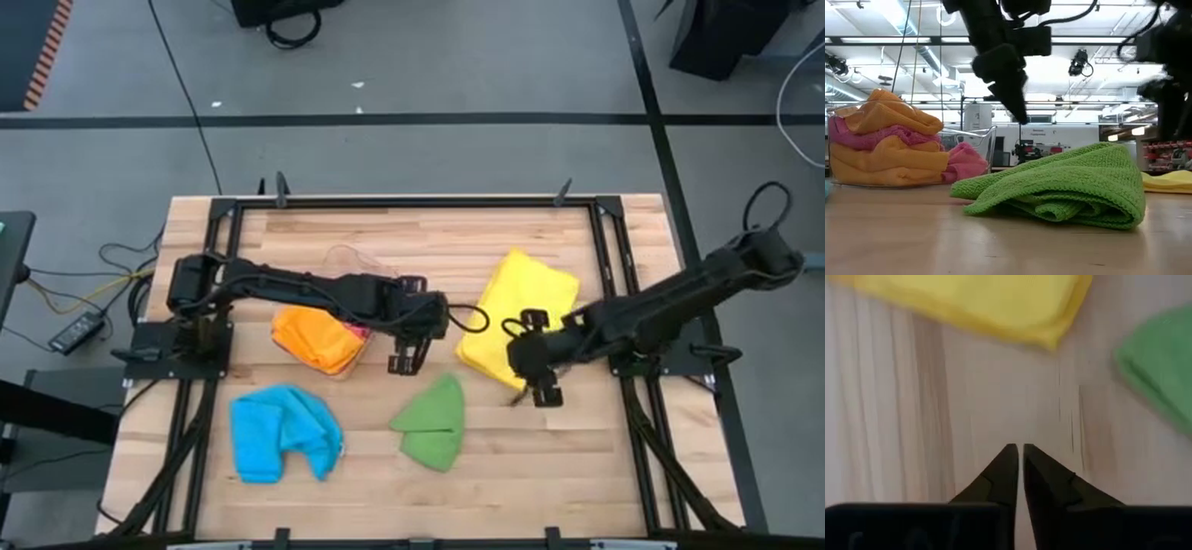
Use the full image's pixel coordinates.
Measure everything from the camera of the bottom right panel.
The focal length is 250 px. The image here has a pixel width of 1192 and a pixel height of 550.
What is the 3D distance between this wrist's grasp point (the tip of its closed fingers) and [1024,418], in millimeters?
86

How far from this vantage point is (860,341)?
22.4 centimetres

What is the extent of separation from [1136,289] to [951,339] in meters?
0.15

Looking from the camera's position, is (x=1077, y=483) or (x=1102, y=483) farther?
(x=1102, y=483)

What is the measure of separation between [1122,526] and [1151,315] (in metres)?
0.19

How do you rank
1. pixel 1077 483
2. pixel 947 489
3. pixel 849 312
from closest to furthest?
pixel 1077 483 < pixel 947 489 < pixel 849 312

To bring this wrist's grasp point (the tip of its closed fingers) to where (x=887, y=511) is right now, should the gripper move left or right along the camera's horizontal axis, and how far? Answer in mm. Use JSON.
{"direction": "left", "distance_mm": 24}

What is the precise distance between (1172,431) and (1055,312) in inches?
4.74

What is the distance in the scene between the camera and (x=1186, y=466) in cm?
17.3

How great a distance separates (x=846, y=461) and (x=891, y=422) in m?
0.06

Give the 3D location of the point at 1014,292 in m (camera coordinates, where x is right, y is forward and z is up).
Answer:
(0.005, 0.195, 0.094)

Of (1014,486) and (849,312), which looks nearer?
(1014,486)

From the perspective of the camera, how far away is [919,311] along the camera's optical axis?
0.21 metres

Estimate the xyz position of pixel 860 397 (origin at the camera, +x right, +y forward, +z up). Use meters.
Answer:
(-0.136, 0.222, 0.014)

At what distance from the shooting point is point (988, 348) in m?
0.20

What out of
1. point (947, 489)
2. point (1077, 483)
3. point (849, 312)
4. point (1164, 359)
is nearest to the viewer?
point (1077, 483)

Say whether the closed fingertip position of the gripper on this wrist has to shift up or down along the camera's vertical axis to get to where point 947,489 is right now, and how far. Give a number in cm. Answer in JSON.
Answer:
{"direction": "down", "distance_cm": 4.4}

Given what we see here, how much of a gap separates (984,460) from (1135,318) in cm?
15.6

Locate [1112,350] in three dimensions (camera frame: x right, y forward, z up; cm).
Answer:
(7.7, 18.5, 4.6)

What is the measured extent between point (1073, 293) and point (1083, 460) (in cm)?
12.5

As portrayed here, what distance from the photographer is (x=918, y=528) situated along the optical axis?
0.112 ft

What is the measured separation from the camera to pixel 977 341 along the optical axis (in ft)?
0.67

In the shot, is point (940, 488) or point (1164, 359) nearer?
point (1164, 359)

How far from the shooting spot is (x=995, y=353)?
20.0 cm

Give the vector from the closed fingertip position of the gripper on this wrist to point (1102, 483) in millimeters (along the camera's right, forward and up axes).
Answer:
(61, 73, -32)

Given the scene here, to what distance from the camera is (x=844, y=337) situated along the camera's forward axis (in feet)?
0.75

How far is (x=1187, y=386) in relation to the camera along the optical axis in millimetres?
170
